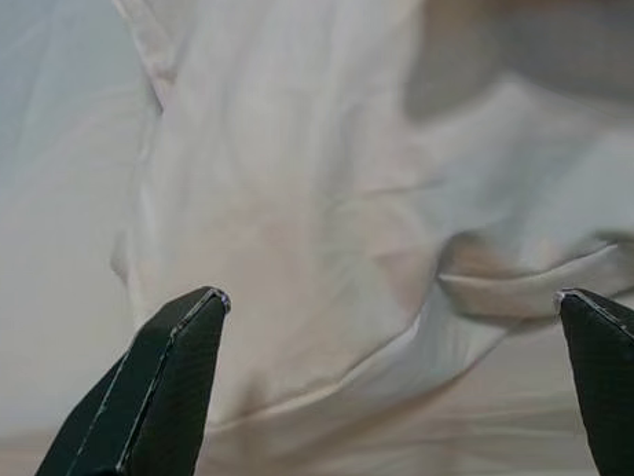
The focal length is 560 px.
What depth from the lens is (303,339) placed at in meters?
0.18

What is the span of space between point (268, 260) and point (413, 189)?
5.5cm

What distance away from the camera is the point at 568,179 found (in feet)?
0.57

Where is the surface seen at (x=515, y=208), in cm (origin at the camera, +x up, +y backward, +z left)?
(0.9, -17.3, -6.2)

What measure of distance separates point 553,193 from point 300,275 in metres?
0.09

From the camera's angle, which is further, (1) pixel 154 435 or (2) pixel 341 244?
(2) pixel 341 244

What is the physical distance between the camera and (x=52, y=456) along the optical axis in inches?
2.85

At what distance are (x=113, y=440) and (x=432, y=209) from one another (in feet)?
0.41

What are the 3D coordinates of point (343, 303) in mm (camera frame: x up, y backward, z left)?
(-21, -181, -9)

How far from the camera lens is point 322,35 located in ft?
0.65

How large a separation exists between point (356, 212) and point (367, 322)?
3.6 centimetres

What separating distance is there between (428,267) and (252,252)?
0.06m

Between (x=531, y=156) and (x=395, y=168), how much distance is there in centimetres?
4.3

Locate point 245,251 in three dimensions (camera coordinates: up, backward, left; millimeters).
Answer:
(-5, -199, 25)

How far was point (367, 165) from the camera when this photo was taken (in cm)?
18.2

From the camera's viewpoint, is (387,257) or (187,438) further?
(387,257)

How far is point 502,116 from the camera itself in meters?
0.17

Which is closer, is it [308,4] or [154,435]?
[154,435]

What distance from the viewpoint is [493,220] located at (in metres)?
0.17

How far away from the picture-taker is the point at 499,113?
0.17 meters

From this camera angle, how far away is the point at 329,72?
0.629 ft
